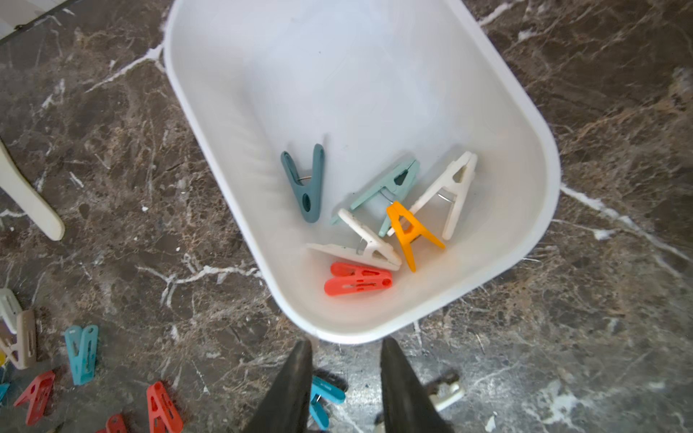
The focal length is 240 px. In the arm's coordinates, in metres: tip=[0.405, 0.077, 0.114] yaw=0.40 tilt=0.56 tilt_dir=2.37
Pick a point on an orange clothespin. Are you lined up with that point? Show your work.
Orange clothespin: pixel (354, 278)
Going straight down, the gripper lands at: (366, 312)
Error right in the picture ≈ -0.012 m
Error up in the picture ≈ 0.013 m
Picture right, in the arm's axes = (cos(yaw), sin(yaw)) = (cos(0.40), sin(0.40)) = (0.921, 0.389)
Picture up, in the arm's axes = (-sin(yaw), cos(yaw)) = (-0.389, 0.921)
Move = error right × picture right + error up × picture up = -0.012 × (0.921, 0.389) + 0.013 × (-0.389, 0.921) = (-0.016, 0.007) m
Goal = tip + move = (0.405, 0.077) + (-0.016, 0.007) = (0.389, 0.084) m
Length of the move = √((-0.016)² + 0.007²) = 0.017 m
Lined up (within 0.02 m)? 0.017 < 0.02, so yes
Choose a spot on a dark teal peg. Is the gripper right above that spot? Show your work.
Dark teal peg: pixel (309, 193)
Going straight down, the gripper lands at: (366, 312)
Error right in the picture ≈ -0.050 m
Error up in the picture ≈ 0.071 m
Picture right, in the arm's axes = (cos(yaw), sin(yaw)) = (cos(0.40), sin(0.40)) = (0.921, 0.389)
Picture up, in the arm's axes = (-sin(yaw), cos(yaw)) = (-0.389, 0.921)
Move = error right × picture right + error up × picture up = -0.050 × (0.921, 0.389) + 0.071 × (-0.389, 0.921) = (-0.074, 0.046) m
Goal = tip + move = (0.405, 0.077) + (-0.074, 0.046) = (0.331, 0.123) m
Length of the move = √((-0.074)² + 0.046²) = 0.087 m
Lined up (within 0.02 m)? 0.087 ≥ 0.02, so no
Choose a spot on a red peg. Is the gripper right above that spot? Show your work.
Red peg: pixel (164, 418)
Going straight down, the gripper lands at: (366, 312)
Error right in the picture ≈ -0.198 m
Error up in the picture ≈ -0.122 m
Picture right, in the arm's axes = (cos(yaw), sin(yaw)) = (cos(0.40), sin(0.40)) = (0.921, 0.389)
Picture up, in the arm's axes = (-sin(yaw), cos(yaw)) = (-0.389, 0.921)
Move = error right × picture right + error up × picture up = -0.198 × (0.921, 0.389) + (-0.122) × (-0.389, 0.921) = (-0.135, -0.189) m
Goal = tip + move = (0.405, 0.077) + (-0.135, -0.189) = (0.270, -0.112) m
Length of the move = √((-0.135)² + (-0.189)²) = 0.232 m
Lined up (within 0.02 m)? 0.232 ≥ 0.02, so no
